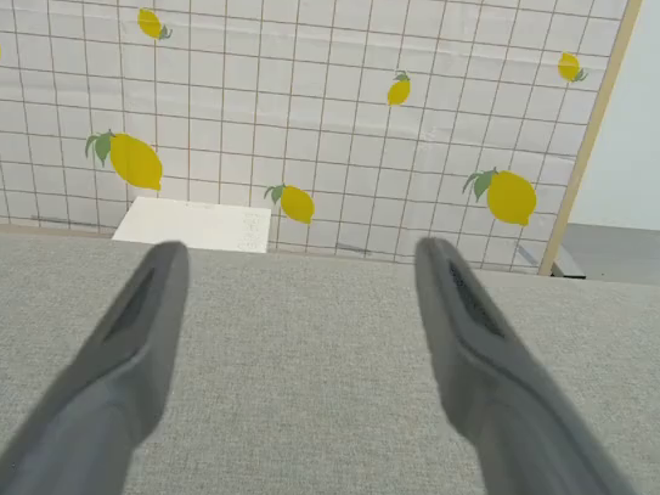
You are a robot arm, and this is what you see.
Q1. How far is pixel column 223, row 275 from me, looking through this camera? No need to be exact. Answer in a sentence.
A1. Seen from the camera, pixel column 223, row 275 lies at a depth of 410 millimeters.

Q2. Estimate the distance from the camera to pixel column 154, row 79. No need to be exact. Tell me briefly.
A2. The camera depth at pixel column 154, row 79 is 834 millimeters.

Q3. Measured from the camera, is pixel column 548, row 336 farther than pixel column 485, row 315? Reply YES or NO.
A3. YES

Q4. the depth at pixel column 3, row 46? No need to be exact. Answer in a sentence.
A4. From where the picture was taken, pixel column 3, row 46 is about 796 millimeters away.

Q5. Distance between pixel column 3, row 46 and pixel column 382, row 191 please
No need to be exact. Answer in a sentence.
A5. As the crow flies, pixel column 3, row 46 to pixel column 382, row 191 is 598 millimeters.

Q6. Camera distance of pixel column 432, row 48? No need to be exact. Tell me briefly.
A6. Pixel column 432, row 48 sits 832 millimeters from the camera.

